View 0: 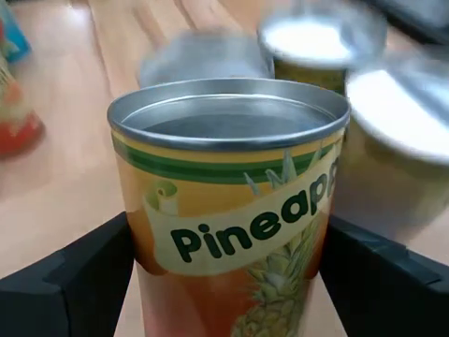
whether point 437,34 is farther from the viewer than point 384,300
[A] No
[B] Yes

[B] Yes

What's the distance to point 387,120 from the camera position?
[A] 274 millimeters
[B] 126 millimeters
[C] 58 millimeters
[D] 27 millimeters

[B] 126 millimeters

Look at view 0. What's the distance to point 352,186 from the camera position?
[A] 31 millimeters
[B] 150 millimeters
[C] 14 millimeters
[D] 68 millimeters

[B] 150 millimeters

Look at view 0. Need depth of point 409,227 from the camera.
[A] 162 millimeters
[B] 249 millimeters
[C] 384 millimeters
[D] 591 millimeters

[A] 162 millimeters

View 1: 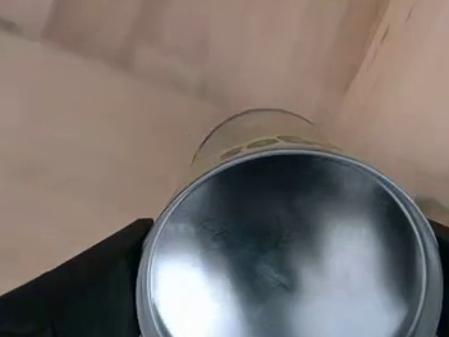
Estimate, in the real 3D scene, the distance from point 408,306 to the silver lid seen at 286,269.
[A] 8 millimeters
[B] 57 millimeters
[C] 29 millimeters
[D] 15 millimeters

[C] 29 millimeters

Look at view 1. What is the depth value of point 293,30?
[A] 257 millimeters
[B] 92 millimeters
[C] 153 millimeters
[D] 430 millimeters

[A] 257 millimeters

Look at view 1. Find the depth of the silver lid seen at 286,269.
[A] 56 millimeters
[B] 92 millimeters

[B] 92 millimeters

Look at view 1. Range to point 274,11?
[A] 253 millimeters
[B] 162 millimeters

[A] 253 millimeters

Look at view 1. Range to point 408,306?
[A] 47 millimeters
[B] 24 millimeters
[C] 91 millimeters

[C] 91 millimeters

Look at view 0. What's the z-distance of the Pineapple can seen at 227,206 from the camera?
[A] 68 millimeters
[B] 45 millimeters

[A] 68 millimeters

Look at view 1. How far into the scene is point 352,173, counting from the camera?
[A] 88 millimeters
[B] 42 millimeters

[A] 88 millimeters

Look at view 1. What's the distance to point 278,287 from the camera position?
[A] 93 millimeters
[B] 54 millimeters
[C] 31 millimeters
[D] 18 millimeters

[A] 93 millimeters

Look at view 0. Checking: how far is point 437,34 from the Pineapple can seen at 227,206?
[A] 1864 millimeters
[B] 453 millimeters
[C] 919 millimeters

[B] 453 millimeters

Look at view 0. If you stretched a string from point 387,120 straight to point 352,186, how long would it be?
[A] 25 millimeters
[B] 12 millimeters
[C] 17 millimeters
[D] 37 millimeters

[D] 37 millimeters

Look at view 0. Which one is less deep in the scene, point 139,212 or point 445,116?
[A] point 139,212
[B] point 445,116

[A] point 139,212

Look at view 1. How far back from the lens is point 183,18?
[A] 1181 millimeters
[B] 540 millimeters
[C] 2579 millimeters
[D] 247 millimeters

[D] 247 millimeters

